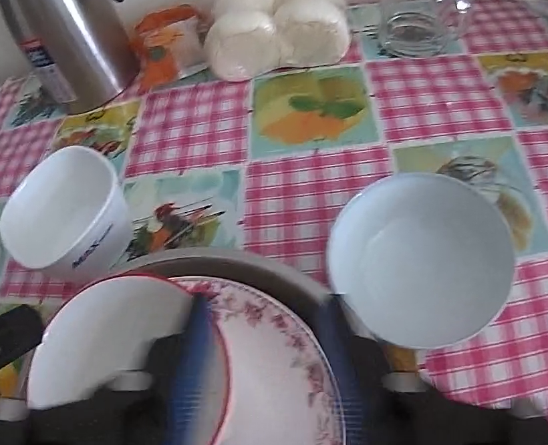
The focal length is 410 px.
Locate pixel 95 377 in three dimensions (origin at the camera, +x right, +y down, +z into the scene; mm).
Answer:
(-101, 90, 209)

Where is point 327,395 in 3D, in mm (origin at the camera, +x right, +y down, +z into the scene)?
(27, 89, 197)

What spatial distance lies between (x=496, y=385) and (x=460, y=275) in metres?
0.079

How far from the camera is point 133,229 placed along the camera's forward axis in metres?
0.338

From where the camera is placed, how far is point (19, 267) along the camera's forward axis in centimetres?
34.3

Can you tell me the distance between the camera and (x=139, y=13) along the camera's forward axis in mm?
517

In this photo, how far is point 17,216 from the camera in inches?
11.95

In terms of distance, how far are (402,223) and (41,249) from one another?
29.7cm

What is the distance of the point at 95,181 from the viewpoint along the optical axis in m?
0.330

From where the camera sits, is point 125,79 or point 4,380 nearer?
point 4,380

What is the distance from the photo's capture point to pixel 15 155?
0.433 meters

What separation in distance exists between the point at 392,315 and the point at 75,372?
18.6 centimetres

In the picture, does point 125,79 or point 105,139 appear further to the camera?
point 125,79

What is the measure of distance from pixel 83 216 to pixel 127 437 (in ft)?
1.066

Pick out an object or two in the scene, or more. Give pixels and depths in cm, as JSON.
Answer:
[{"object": "round pale bowl", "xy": [422, 259], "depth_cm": 25.3}]

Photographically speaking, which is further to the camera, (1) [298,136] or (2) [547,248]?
(1) [298,136]

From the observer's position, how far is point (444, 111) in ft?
1.130

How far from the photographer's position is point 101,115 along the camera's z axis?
44.3cm
